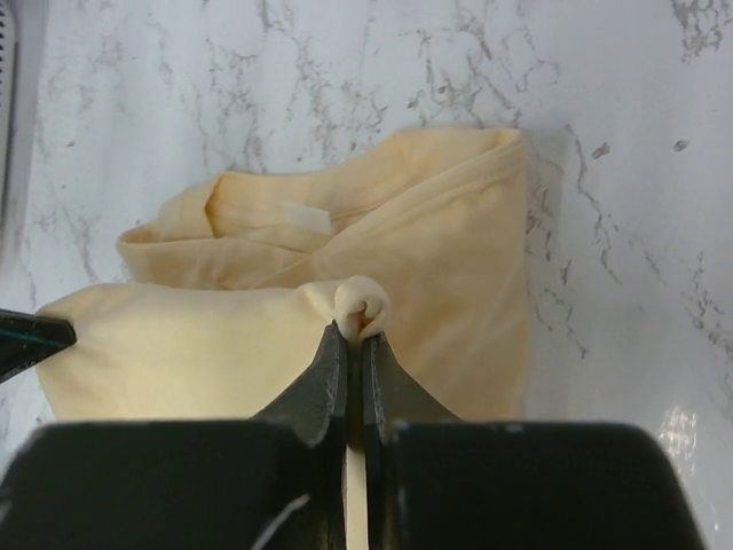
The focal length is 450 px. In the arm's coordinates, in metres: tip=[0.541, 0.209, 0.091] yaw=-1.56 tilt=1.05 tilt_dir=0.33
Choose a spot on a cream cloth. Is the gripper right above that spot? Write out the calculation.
Cream cloth: pixel (420, 214)
Going straight down, the gripper lands at: (416, 333)
Error right in the picture ≈ 0.002 m
Error up in the picture ≈ 0.052 m
Picture right, in the arm's axes = (cos(yaw), sin(yaw)) = (cos(-1.56), sin(-1.56)) = (0.011, -1.000)
Picture up, in the arm's axes = (-sin(yaw), cos(yaw)) = (1.000, 0.011)
Move = error right × picture right + error up × picture up = 0.002 × (0.011, -1.000) + 0.052 × (1.000, 0.011) = (0.052, -0.001) m
New position = tip + move = (0.541, 0.209) + (0.052, -0.001) = (0.593, 0.208) m
Length of the move = √(0.052² + (-0.001)²) = 0.052 m
Lined up (within 0.02 m)? 0.052 ≥ 0.02, so no
